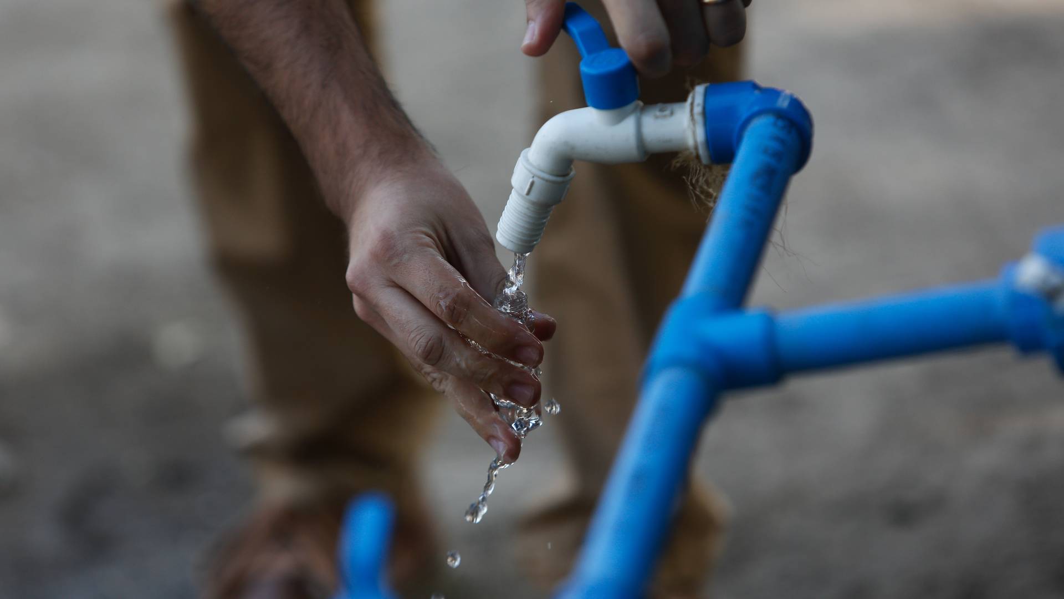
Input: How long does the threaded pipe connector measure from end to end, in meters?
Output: about 0.044 m
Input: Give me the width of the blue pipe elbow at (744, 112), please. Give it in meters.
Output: about 0.039 m
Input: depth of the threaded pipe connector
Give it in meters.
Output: about 0.847 m
